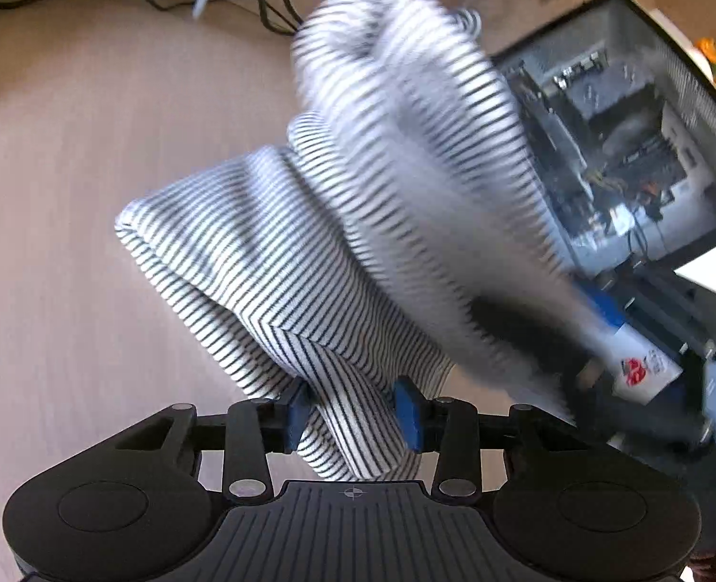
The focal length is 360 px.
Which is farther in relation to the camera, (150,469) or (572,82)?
(572,82)

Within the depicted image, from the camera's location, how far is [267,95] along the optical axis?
28.6 centimetres

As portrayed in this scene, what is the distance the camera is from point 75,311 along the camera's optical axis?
11.7cm

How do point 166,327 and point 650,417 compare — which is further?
point 166,327

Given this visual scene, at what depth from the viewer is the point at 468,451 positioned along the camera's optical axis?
7.3cm

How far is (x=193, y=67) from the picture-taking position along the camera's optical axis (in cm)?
23.0

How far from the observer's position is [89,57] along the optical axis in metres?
0.157

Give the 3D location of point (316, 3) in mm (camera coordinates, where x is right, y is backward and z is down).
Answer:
(-49, -335, -352)

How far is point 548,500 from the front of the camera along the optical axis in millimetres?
52

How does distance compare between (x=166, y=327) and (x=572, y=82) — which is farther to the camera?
(x=572, y=82)

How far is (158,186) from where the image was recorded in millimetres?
172

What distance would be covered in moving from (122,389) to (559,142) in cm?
49.5

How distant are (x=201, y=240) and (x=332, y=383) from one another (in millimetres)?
71

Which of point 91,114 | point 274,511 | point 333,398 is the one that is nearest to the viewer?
point 274,511

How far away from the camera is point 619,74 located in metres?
0.290

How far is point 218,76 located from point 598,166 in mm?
411

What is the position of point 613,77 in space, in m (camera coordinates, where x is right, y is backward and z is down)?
(0.311, -0.298, -0.263)

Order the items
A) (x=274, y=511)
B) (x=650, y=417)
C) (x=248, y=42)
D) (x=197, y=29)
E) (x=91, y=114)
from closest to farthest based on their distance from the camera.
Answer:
(x=274, y=511)
(x=650, y=417)
(x=91, y=114)
(x=197, y=29)
(x=248, y=42)

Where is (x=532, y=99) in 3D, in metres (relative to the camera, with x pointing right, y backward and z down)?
(0.237, -0.400, -0.262)

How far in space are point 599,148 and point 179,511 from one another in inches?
18.70

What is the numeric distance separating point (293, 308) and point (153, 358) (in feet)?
0.231

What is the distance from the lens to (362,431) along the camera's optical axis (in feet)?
0.420

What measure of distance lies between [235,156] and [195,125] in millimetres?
37
